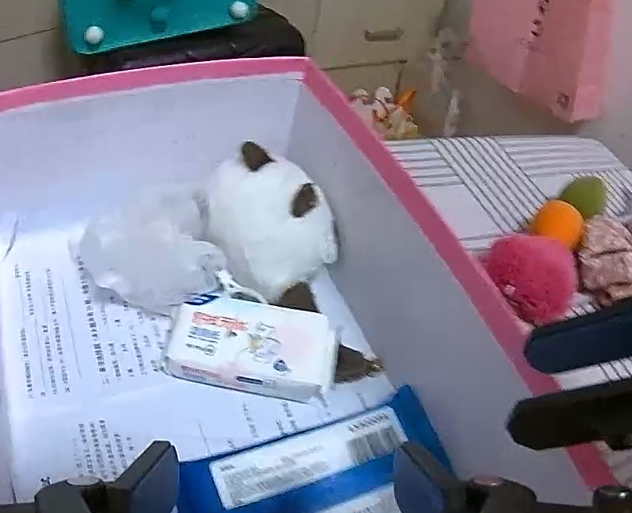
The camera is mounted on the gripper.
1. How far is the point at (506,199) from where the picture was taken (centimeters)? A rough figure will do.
45 cm
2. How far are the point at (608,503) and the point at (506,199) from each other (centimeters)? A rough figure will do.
39 cm
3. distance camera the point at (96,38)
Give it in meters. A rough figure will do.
0.76 m
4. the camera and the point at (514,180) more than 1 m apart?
no
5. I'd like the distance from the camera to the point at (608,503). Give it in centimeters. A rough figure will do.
8 cm
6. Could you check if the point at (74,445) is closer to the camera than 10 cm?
no
